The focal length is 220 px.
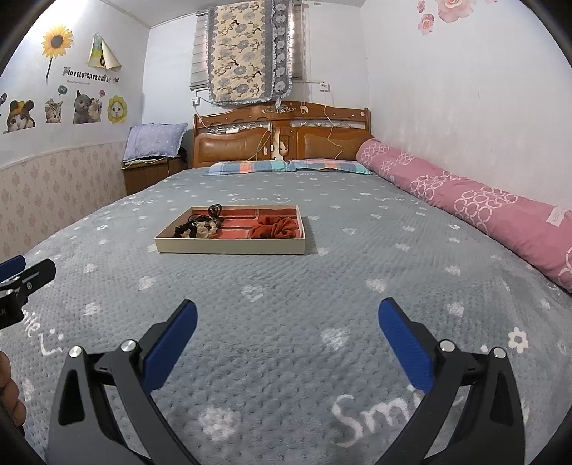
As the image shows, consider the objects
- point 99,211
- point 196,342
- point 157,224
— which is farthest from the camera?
point 99,211

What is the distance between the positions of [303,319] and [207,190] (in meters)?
0.98

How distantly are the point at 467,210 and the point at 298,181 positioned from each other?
90.2 cm

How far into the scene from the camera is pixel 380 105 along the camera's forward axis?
5.487ft

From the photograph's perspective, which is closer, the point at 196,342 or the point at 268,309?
the point at 196,342

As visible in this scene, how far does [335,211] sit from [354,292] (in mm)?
411

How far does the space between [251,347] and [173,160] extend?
2.07m

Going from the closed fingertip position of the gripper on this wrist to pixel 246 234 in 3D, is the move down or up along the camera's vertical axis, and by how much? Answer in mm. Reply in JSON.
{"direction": "up", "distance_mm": 37}

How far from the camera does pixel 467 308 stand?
0.24m

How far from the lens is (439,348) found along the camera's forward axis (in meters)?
0.06

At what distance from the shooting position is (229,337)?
0.24 metres

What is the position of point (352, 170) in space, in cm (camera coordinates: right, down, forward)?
(50.9, -49.9, 160.8)

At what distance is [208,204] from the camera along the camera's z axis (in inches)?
31.95

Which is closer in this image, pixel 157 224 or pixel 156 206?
pixel 157 224

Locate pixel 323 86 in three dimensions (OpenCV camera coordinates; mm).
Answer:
(369, -1500, 1851)

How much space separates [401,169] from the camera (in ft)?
3.89

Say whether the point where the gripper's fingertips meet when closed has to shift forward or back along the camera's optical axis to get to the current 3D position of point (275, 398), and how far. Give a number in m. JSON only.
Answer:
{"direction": "forward", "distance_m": 0.036}

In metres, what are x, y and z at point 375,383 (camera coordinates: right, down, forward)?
(0.088, 0.149, 0.171)

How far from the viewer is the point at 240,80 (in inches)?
69.04

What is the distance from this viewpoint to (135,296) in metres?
0.30

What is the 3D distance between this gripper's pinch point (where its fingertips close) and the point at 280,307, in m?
0.18

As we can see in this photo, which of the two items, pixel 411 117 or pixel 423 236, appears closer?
pixel 423 236

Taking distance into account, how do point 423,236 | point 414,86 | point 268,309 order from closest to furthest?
point 268,309 → point 423,236 → point 414,86

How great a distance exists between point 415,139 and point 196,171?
5.735ft

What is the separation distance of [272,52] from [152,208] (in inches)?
77.58

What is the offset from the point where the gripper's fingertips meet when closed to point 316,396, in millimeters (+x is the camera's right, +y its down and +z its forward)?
(27, 117, 37)

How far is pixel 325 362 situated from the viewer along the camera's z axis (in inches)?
8.11
